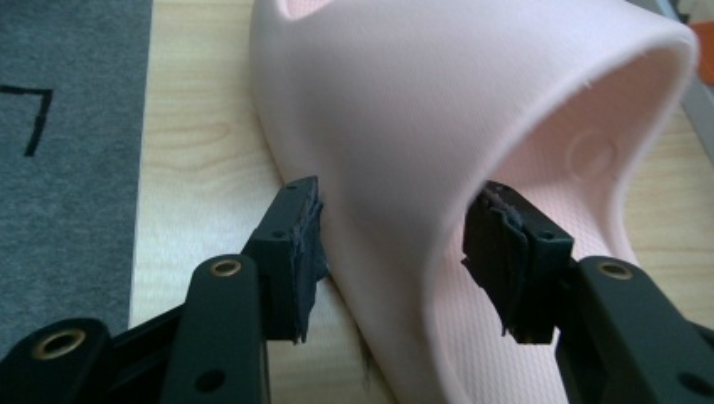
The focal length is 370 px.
Q: The spot at (86,271) is further than the spot at (204,42) by how much? Report lengths in centimeters.
A: The spot at (86,271) is 52.2 cm farther back.
Q: Of the spot at (192,123) and the spot at (317,127), which has the smaller depth?
A: The spot at (317,127) is closest.
Q: The spot at (698,27) closer than the spot at (401,266)? Reply YES or NO.
A: NO
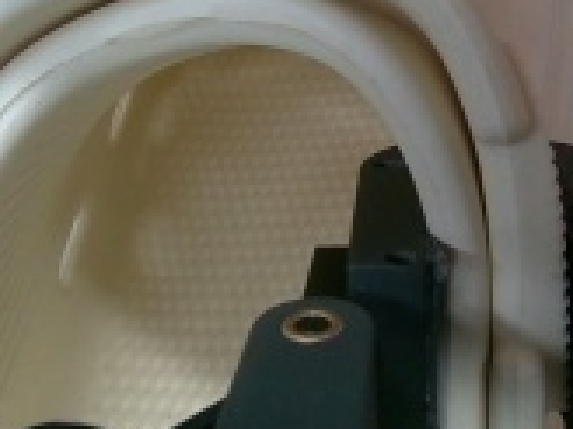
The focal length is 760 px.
Q: Of the spot at (68,402) and the spot at (501,350), which has the smaller depth?
A: The spot at (501,350) is closest.
Q: The spot at (193,340) closer than the spot at (504,155)? Reply YES or NO.
A: NO
